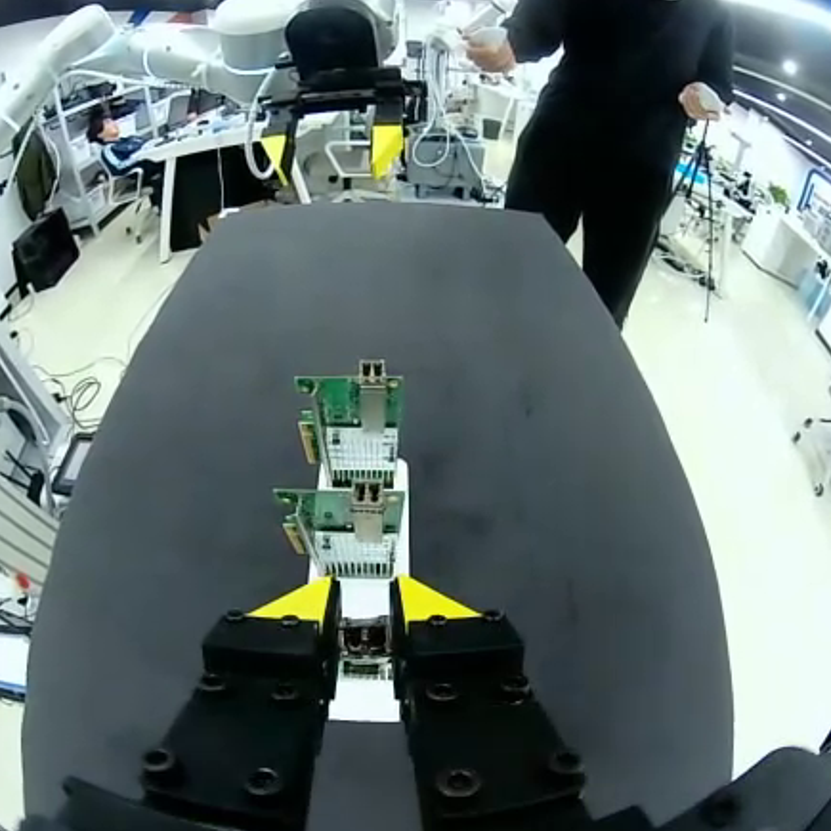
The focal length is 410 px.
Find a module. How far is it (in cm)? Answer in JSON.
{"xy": [352, 423], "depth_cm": 26.3}
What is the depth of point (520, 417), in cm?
39.6
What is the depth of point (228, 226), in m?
0.683
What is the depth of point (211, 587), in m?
0.302
